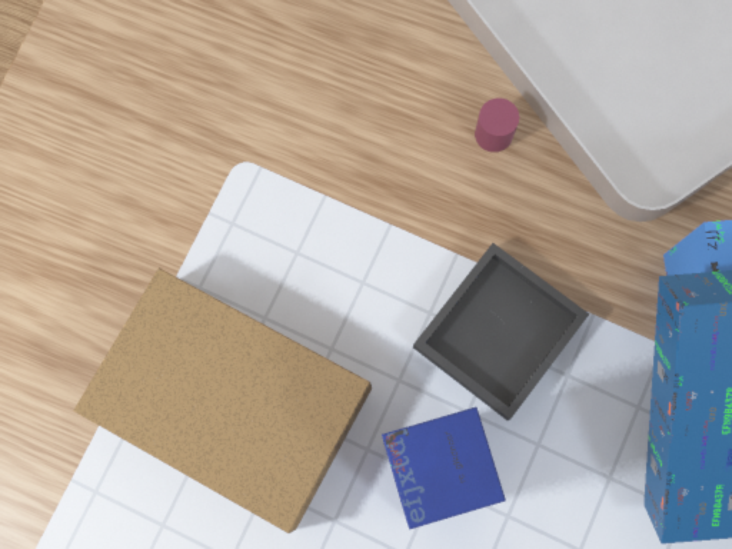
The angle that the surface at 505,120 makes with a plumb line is 90 deg.
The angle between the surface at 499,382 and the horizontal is 0 deg.
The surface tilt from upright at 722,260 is 90 deg.
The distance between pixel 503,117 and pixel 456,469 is 0.224 m.
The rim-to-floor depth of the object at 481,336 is 0.011 m.
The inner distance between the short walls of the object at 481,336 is 0.068 m.
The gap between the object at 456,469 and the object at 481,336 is 0.016 m.
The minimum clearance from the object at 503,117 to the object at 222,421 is 0.164 m.
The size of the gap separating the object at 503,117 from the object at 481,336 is 0.062 m.
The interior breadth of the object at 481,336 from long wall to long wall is 0.060 m.
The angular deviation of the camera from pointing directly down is 12 deg.
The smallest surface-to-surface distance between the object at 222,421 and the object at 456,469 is 0.021 m.
